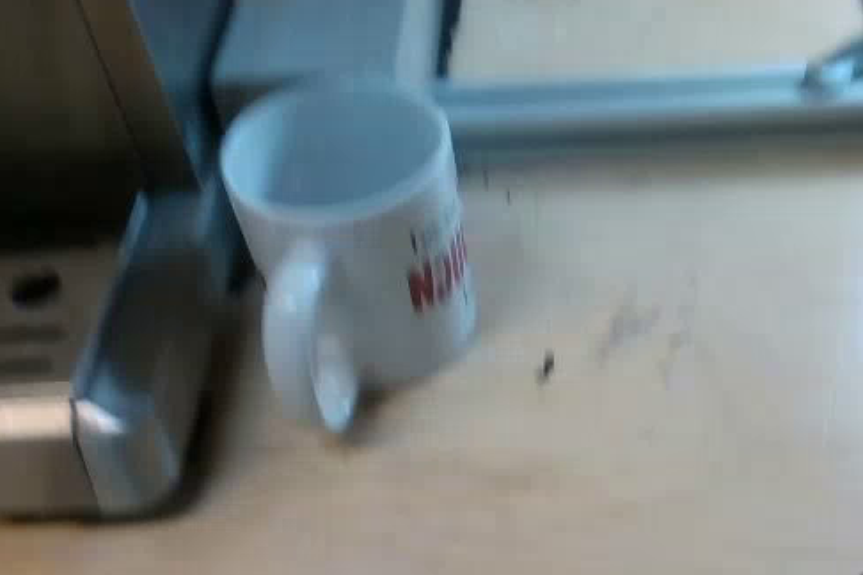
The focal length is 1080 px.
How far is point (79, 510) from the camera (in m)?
0.388
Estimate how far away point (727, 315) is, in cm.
44.7
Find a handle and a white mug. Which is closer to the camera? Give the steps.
Handle: at (308, 357), depth ≈ 36.2 cm
White mug: at (340, 171), depth ≈ 43.1 cm
Depths: 36.2 < 43.1
Closer: handle
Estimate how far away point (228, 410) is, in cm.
43.5
